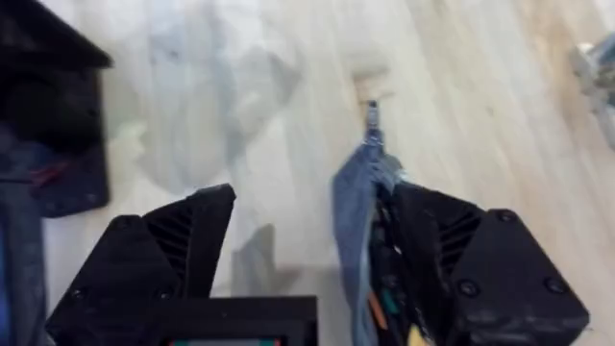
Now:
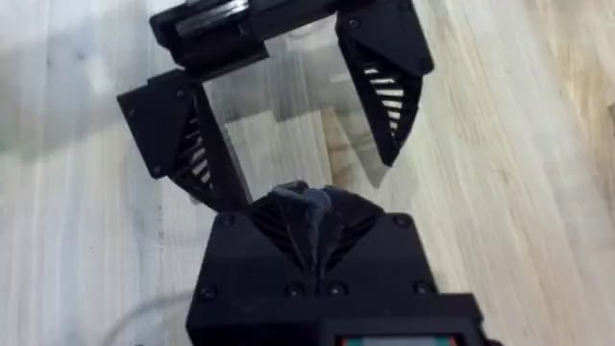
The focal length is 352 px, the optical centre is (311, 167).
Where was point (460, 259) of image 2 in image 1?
[461, 171]
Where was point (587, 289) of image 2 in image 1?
[553, 186]
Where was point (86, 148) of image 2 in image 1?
[189, 117]
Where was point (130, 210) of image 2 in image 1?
[227, 157]
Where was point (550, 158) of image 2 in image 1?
[524, 95]
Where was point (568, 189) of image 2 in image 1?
[538, 117]
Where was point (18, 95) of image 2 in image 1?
[137, 84]
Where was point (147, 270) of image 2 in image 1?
[245, 195]
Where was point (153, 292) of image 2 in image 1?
[251, 209]
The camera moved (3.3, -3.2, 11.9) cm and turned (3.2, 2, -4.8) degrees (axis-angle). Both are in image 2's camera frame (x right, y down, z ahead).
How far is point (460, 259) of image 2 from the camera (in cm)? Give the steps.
In image 1: (461, 171)
Lens distortion: small
Corrected for the turn = (461, 171) rotated by (-3.2, -2, 4.8) degrees = (445, 202)
Shift in y = 202 - 259 = -57 px
Pixels from centre = 202 - 167 = 35 px
Depth = (focal length × move down - pixels from centre × move ahead) / shift = (352 × (-3.2) - 35 × 11.9) / (-57) = (-1126.4 - 416.5) / (-57) = -1542.9 / (-57) = 27.1 cm
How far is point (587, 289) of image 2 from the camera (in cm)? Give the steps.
In image 1: (553, 186)
Lens distortion: small
Corrected for the turn = (553, 186) rotated by (-3.2, -2, 4.8) degrees = (534, 225)
Shift in y = 225 - 289 = -64 px
Pixels from centre = 225 - 167 = 58 px
Depth = (focal length × move down - pixels from centre × move ahead) / shift = (352 × (-3.2) - 58 × 11.9) / (-64) = (-1126.4 - 690.2) / (-64) = -1816.6 / (-64) = 28.4 cm
